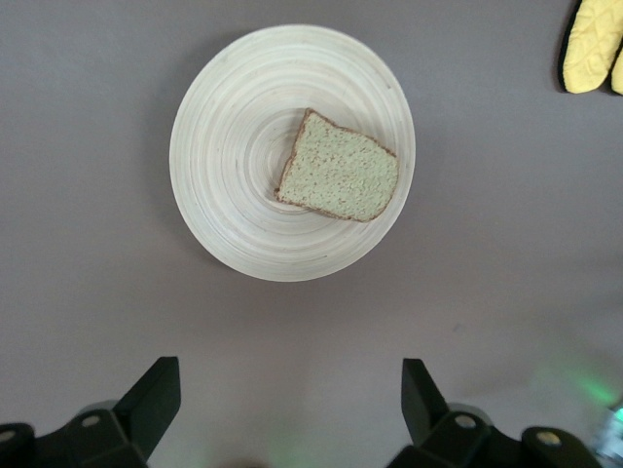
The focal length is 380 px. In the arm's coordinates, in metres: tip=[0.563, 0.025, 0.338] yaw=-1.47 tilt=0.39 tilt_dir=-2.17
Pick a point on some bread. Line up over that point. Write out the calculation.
Bread: at (341, 175)
Spot straight below the gripper: (223, 205)
Offset right in the picture ≈ 0.148 m
Offset up in the picture ≈ 0.029 m
Picture right, in the arm's axes = (cos(yaw), sin(yaw)) = (cos(-1.47), sin(-1.47)) = (0.101, -0.995)
Picture up, in the arm's axes = (-sin(yaw), cos(yaw)) = (0.995, 0.101)
Move = offset right × picture right + offset up × picture up = 0.148 × (0.101, -0.995) + 0.029 × (0.995, 0.101) = (0.044, -0.144) m
New position = tip + move = (0.563, 0.025) + (0.044, -0.144) = (0.607, -0.119) m
Length of the move = √(0.044² + (-0.144)²) = 0.151 m
Lined up before moving (within 0.02 m)? 0.151 ≥ 0.02, so no
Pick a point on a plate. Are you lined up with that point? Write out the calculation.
Plate: at (243, 106)
Spot straight below the gripper: (223, 205)
Offset right in the picture ≈ 0.034 m
Offset up in the picture ≈ 0.113 m
Picture right, in the arm's axes = (cos(yaw), sin(yaw)) = (cos(-1.47), sin(-1.47)) = (0.101, -0.995)
Picture up, in the arm's axes = (-sin(yaw), cos(yaw)) = (0.995, 0.101)
Move = offset right × picture right + offset up × picture up = 0.034 × (0.101, -0.995) + 0.113 × (0.995, 0.101) = (0.116, -0.022) m
New position = tip + move = (0.563, 0.025) + (0.116, -0.022) = (0.679, 0.003) m
Length of the move = √(0.116² + (-0.022)²) = 0.118 m
Lined up (within 0.02 m)? 0.118 ≥ 0.02, so no
